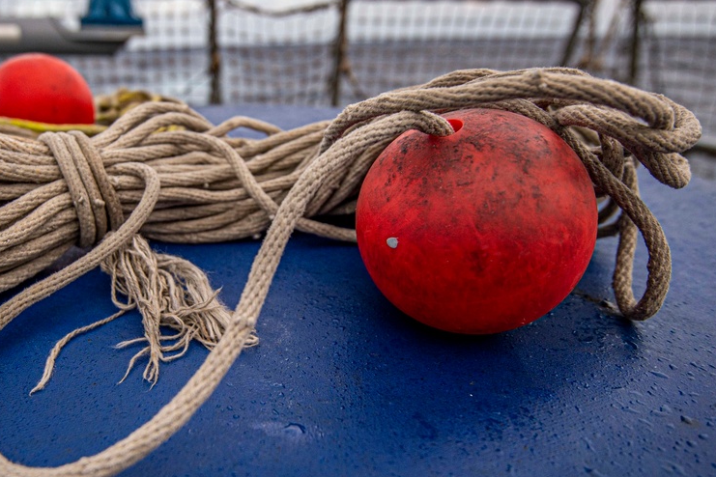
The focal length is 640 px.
* **camera-to-small red buoy seen at (x=478, y=223) distance (millimetres):** 363
* **Euclidean the spot at (x=373, y=392)–the small red buoy seen at (x=478, y=223) (millimetres):** 117
* **the spot at (x=373, y=392) camera distance (millimetres):** 381
* **closest to lens, the spot at (x=65, y=211) or the spot at (x=633, y=380):** spot at (x=633, y=380)
